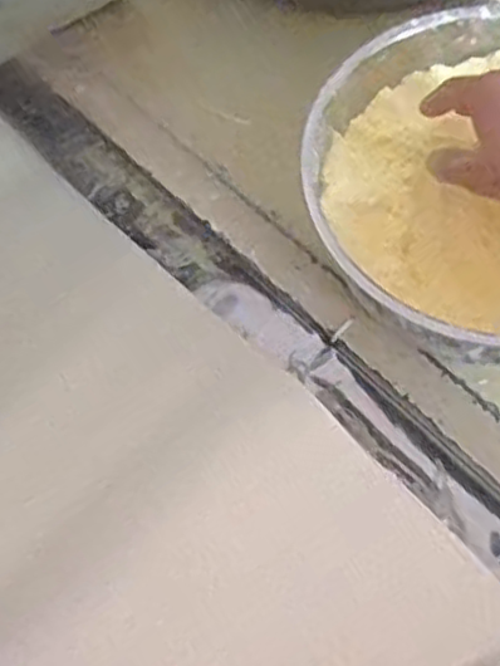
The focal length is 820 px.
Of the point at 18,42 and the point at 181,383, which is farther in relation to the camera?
the point at 18,42

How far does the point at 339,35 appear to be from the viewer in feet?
2.10

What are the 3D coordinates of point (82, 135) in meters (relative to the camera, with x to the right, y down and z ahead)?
(-0.139, -0.165, 0.703)

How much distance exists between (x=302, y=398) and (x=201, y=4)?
0.36 metres

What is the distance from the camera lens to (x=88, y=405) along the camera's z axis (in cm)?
54.7

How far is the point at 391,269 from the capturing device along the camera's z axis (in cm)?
53.7

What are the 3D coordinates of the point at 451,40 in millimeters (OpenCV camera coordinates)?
(139, -202, 557)

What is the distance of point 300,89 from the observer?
0.63 m

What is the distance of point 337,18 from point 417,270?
235mm

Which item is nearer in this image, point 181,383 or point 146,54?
point 181,383

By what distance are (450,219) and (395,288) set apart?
6.4cm

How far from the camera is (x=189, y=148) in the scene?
0.63m

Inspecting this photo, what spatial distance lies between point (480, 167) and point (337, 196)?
109mm

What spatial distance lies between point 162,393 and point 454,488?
8.24 inches

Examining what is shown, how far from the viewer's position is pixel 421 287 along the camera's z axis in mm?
533

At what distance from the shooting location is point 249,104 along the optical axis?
0.64 metres

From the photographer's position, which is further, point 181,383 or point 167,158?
point 167,158

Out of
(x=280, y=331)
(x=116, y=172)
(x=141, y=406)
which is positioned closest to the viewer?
(x=141, y=406)

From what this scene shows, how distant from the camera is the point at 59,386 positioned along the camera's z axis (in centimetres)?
55.6

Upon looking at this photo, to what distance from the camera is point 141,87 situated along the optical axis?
25.74 inches

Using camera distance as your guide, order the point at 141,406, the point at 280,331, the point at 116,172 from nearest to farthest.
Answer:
the point at 141,406 → the point at 280,331 → the point at 116,172

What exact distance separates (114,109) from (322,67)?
162 mm

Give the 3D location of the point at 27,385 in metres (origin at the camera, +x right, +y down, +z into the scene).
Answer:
(-0.145, 0.034, 0.558)
